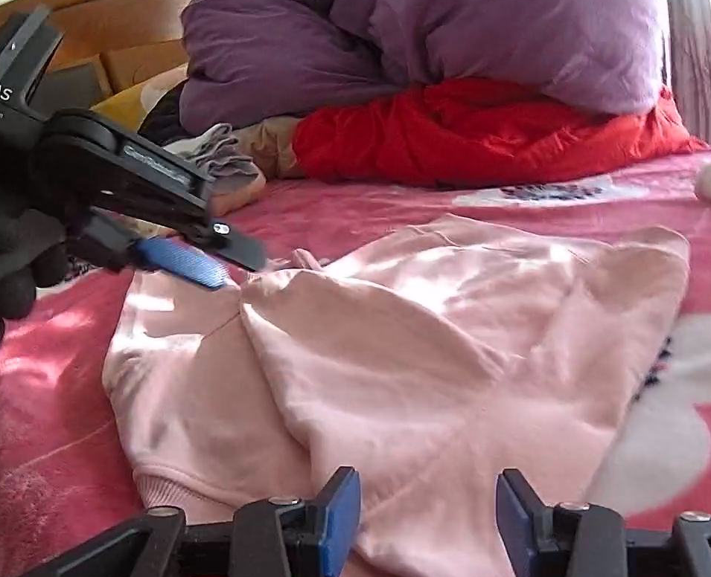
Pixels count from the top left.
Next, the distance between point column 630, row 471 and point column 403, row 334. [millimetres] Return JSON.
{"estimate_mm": 142}
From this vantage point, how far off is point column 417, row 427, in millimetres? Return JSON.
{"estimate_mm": 240}
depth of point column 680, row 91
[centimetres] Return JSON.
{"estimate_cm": 182.0}
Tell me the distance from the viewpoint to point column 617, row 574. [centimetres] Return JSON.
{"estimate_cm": 6.4}
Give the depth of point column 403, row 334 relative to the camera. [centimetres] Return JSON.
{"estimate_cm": 29.7}
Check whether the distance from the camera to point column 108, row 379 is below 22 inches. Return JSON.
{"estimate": true}
